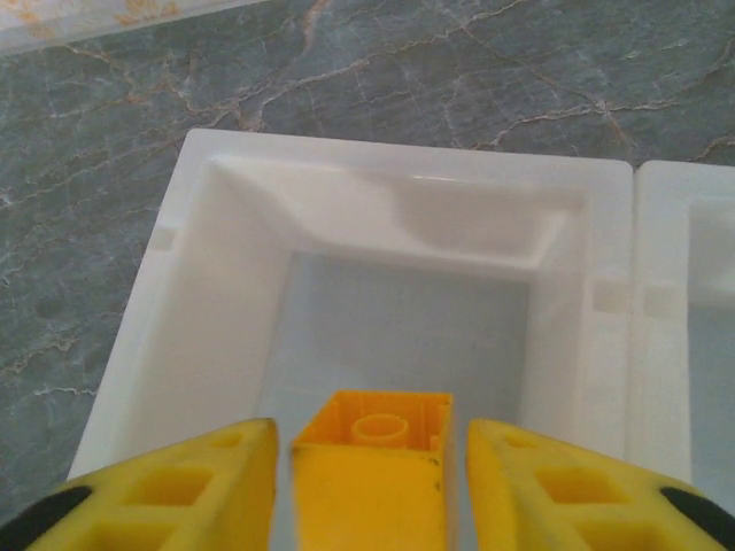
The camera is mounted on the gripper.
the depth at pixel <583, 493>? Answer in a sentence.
The distance between the lens and pixel <583, 493> is 2.8 inches.

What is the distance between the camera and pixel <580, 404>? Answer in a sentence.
Pixel <580, 404> has a depth from the camera of 3.7 inches.

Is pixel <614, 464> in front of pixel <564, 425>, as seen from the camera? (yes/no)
Yes.

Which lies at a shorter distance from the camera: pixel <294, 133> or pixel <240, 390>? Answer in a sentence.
Out of pixel <294, 133> and pixel <240, 390>, closest to the camera is pixel <240, 390>.

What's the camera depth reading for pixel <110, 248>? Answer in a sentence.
The distance from the camera to pixel <110, 248> is 8.5 inches.

